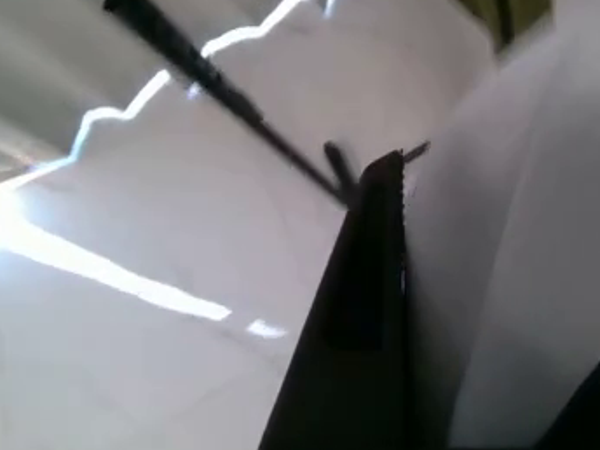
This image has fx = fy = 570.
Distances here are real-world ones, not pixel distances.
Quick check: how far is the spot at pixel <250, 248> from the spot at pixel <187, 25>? Approximately 0.60 m
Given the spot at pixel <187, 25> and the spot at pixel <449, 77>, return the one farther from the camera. The spot at pixel <187, 25>
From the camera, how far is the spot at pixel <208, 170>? Approximately 1.45 m
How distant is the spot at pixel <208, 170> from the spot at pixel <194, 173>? Approximately 0.04 m
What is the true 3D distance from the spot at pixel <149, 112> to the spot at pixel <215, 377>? Approximately 0.73 m
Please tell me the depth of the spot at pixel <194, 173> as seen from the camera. Approximately 1.46 m
